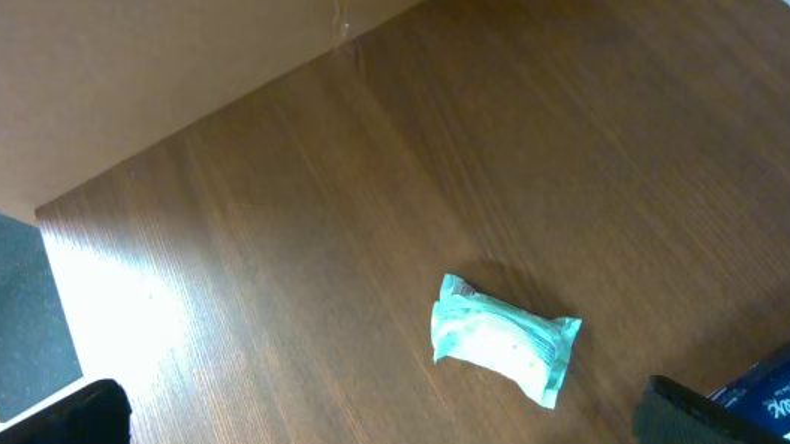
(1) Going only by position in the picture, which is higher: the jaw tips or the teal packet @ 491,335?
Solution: In the picture, the teal packet @ 491,335 appears higher than the jaw tips.
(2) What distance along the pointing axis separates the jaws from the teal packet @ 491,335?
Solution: Moving straight along its axis, the tool tip reaches the level of the teal packet @ 491,335 after 24.4 centimeters.
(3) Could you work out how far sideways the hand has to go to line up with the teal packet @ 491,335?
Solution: The sideways correction needed to align the end effector with the teal packet @ 491,335 is 7.3 centimeters right.
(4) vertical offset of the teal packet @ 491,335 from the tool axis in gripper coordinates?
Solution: The TCP, moving up or down in the tool frame to center on the teal packet @ 491,335, needs to go 17.2 centimeters down.
